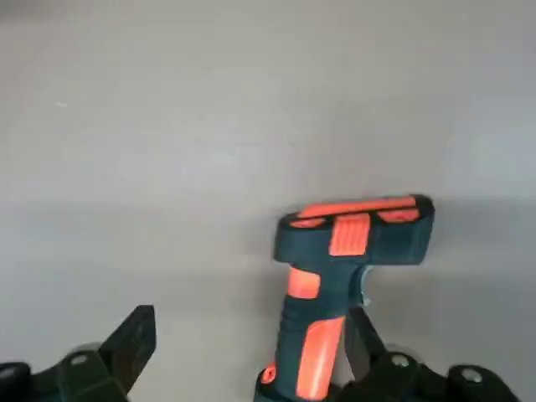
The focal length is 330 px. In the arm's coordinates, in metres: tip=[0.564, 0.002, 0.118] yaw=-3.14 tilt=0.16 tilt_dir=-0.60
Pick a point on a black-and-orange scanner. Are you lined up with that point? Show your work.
Black-and-orange scanner: at (320, 361)
Spot straight below the gripper: (280, 259)
Offset right in the image: about 0.033 m
Offset up in the image: about -0.065 m
Image right, in the arm's axes = (cos(yaw), sin(yaw)) = (cos(-3.14), sin(-3.14)) = (-1.000, -0.002)
Image up, in the arm's axes = (-sin(yaw), cos(yaw)) = (0.002, -1.000)
Move = offset right * image right + offset up * image up = 0.033 * (-1.000, -0.002) + (-0.065) * (0.002, -1.000) = (-0.033, 0.065) m
Target = tip + move = (0.564, 0.002) + (-0.033, 0.065) = (0.531, 0.067) m
Distance to move = sqrt((-0.033)^2 + 0.065^2) = 0.073 m
Lined up (within 0.02 m)? 0.073 >= 0.02, so no
